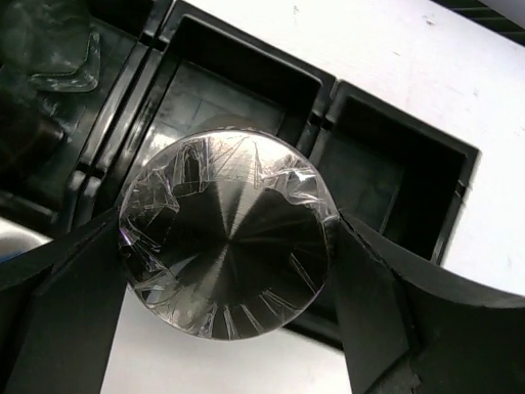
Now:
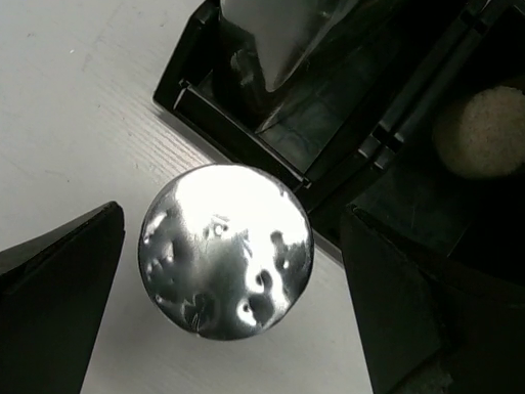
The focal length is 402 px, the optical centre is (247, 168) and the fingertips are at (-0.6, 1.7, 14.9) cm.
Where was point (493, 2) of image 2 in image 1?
[170, 18]
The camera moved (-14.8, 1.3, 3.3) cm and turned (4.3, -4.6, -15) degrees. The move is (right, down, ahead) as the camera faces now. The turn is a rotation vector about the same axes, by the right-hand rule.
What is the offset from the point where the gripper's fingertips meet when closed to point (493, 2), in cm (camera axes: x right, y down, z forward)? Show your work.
Same point in image 1: (170, 18)
Lens distortion: small
With the camera's turn undone = (170, 18) rotated by (-4.3, 4.6, 15) degrees = (240, 42)
Shift in x = 240 - 493 = -253 px
Pixels from centre = 240 - 247 = -7 px
Depth = (focal length × move right - pixels from centre × move ahead) / shift = (402 × (-14.8) - (-7) × 3.3) / (-253) = (-5949.6 - (-23.1)) / (-253) = -5926.5 / (-253) = 23.4 cm
Right of the camera ≈ 14.5 cm
Down from the camera ≈ -9.8 cm
From the fingertips = (right, down, depth) - fingertips = (14.5, -9.8, 23.4) - (-0.6, 1.7, 14.9) = (15.1, -11.5, 8.5) cm
Between the fingers? no
